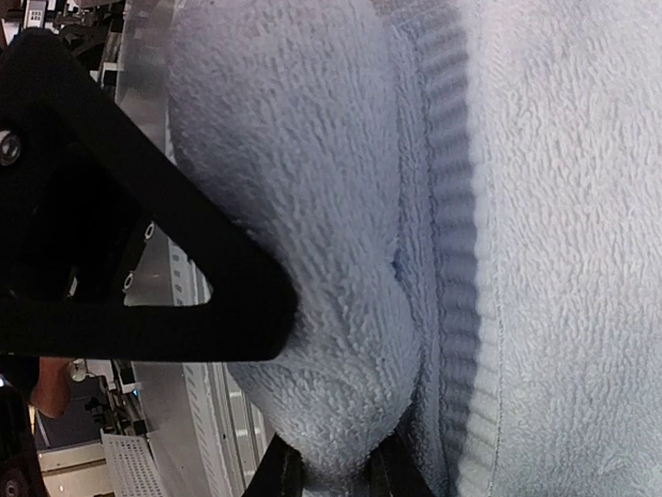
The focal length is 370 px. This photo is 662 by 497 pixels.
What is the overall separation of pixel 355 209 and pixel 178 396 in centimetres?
31.8

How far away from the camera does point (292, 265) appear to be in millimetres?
66

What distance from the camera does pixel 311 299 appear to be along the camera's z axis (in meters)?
0.067

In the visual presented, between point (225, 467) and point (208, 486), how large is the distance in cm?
9.9

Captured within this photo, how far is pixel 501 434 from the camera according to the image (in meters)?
0.078

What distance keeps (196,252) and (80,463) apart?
5.119 metres

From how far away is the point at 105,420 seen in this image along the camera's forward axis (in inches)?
125.43

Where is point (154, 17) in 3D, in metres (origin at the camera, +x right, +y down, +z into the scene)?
(-0.192, -0.250, 0.310)

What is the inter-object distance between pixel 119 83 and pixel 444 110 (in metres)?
0.605

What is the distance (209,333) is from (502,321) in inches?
2.52

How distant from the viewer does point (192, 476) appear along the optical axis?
337mm

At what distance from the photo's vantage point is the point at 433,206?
0.288ft

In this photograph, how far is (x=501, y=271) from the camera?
78 mm

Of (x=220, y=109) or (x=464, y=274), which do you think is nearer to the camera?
(x=220, y=109)

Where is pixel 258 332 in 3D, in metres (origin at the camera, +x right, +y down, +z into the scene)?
(-0.013, 0.015, 0.064)

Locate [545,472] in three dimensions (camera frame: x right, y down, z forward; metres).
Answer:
(0.053, 0.056, 0.068)

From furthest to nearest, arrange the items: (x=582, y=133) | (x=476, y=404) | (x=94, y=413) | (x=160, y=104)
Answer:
(x=94, y=413)
(x=160, y=104)
(x=476, y=404)
(x=582, y=133)

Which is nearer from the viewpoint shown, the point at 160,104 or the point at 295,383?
the point at 295,383

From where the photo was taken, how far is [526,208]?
72 millimetres

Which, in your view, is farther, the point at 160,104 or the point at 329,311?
the point at 160,104

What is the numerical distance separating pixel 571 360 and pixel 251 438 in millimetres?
187

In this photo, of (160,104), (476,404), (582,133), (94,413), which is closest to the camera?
(582,133)

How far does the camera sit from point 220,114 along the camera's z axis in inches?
2.47
